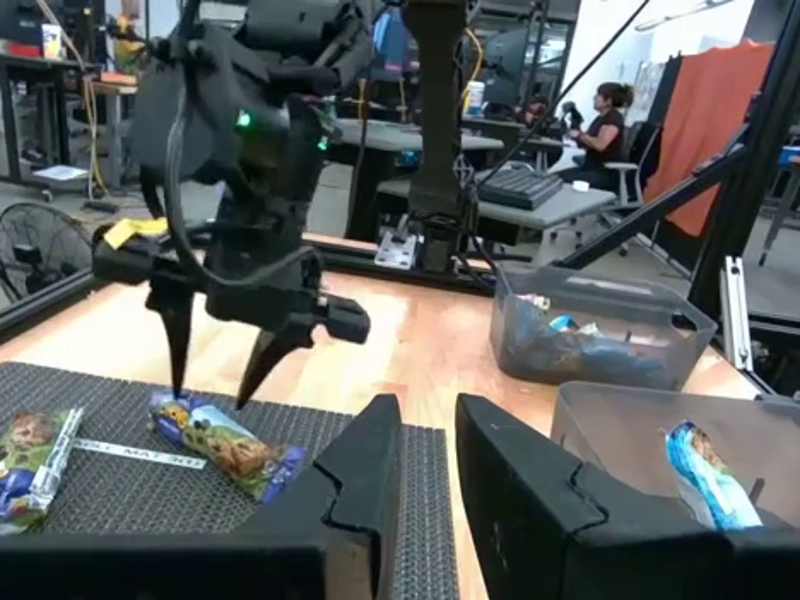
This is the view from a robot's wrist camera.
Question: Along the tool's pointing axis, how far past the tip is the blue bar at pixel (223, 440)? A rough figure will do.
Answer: 208 mm

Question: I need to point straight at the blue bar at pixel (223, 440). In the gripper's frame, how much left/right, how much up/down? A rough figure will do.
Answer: 106 mm left and 141 mm down

